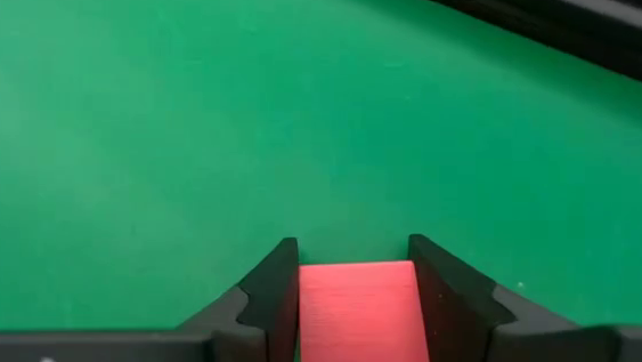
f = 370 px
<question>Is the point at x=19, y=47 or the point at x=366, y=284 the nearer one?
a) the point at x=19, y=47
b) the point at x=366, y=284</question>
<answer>b</answer>
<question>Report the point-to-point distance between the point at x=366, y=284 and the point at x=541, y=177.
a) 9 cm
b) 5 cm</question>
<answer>b</answer>
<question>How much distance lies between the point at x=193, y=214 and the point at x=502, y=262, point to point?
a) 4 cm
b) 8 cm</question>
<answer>b</answer>
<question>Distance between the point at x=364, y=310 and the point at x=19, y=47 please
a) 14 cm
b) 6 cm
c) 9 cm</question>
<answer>a</answer>
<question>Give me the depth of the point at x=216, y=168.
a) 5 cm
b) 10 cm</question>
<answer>b</answer>
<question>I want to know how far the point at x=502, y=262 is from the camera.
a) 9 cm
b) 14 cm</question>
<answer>a</answer>
